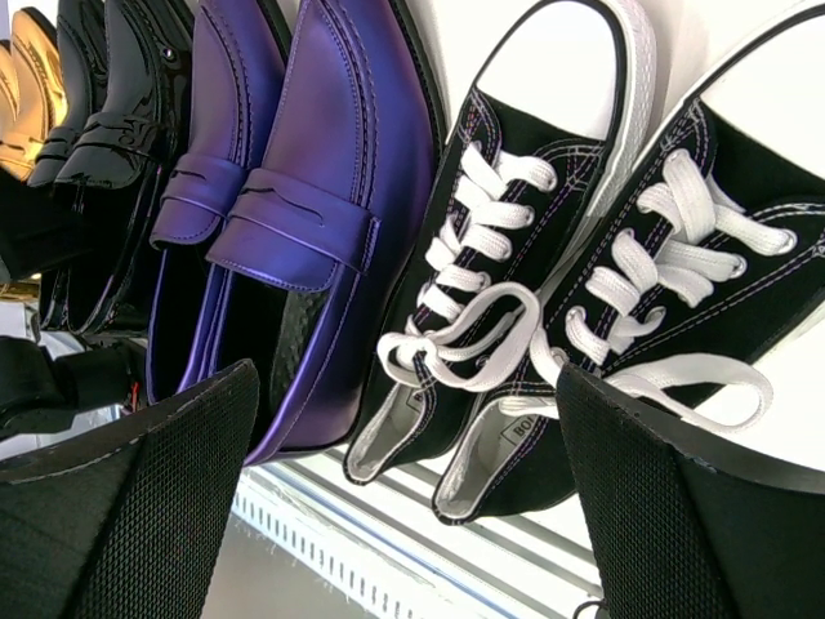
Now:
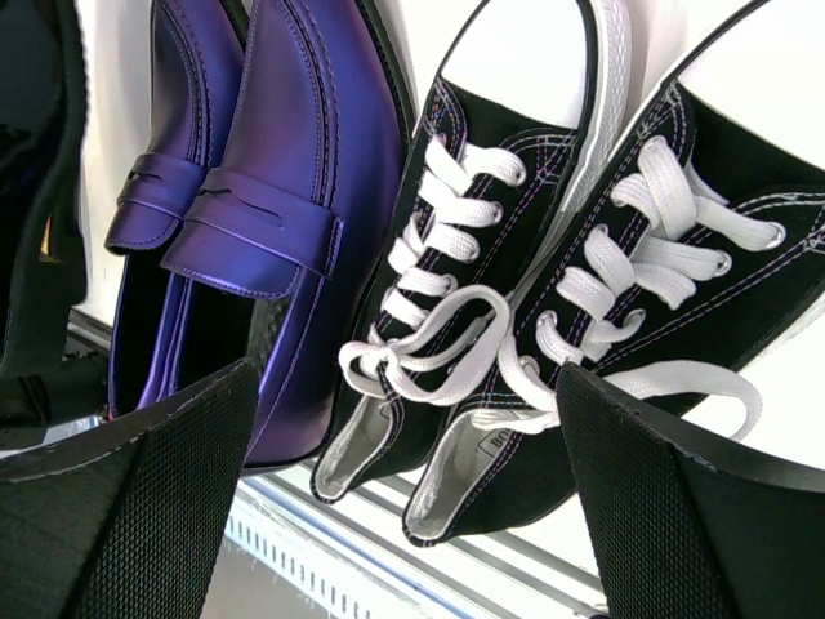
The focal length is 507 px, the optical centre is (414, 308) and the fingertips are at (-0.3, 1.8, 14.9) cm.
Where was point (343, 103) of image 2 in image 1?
[381, 111]
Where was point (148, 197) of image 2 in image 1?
[192, 195]
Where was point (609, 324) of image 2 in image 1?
[632, 319]
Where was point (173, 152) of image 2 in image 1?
[215, 153]
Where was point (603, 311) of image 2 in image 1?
[629, 307]
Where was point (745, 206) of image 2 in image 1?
[760, 215]
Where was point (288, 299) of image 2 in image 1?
[324, 293]
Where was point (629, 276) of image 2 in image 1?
[653, 276]
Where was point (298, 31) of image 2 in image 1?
[341, 42]
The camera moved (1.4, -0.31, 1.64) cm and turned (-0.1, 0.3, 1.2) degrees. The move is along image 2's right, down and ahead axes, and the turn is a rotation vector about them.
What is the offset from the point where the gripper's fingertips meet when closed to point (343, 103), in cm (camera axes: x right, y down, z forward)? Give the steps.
Match in image 1: (381, 111)
Lens distortion: small
With the camera's turn undone = (381, 111) rotated by (0.1, -0.3, -1.2) degrees = (374, 111)
Parallax in x = 374 - 343 = 31 px
Pixels from centre = 374 - 414 = -40 px
Depth = (focal length * move right - pixels from centre * move ahead) / parallax = (507 * 1.4 - (-40) * 1.64) / 31 = (709.8 - (-65.6)) / 31 = 775.4 / 31 = 25.0 cm
Right of the camera = (x - centre x) * depth / focal length = (343 - 414) * 25.0 / 507 = -3.5 cm
Down from the camera = (y - centre y) * depth / focal length = (103 - 308) * 25.0 / 507 = -10.1 cm
From the fingertips = (right, down, depth) - fingertips = (-3.5, -10.1, 25.0) - (-0.3, 1.8, 14.9) = (-3.2, -11.9, 10.1) cm
If I closed now, would that point be between the fingertips? no
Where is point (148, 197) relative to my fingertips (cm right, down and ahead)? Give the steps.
Match in image 1: (192, 195)
Lens distortion: small
With the camera's turn undone = (192, 195) rotated by (0.1, -0.3, -1.2) degrees = (186, 199)
Parallax in x = 186 - 148 = 38 px
Pixels from centre = 186 - 414 = -228 px
Depth = (focal length * move right - pixels from centre * move ahead) / parallax = (507 * 1.4 - (-228) * 1.64) / 38 = (709.8 - (-373.92)) / 38 = 1083.72 / 38 = 28.5 cm
Right of the camera ≈ -15.2 cm
Down from the camera ≈ -6.3 cm
From the fingertips = (right, down, depth) - fingertips = (-15.2, -6.3, 28.5) - (-0.3, 1.8, 14.9) = (-14.9, -8.1, 13.6) cm
If I closed now, would that point be between the fingertips? no
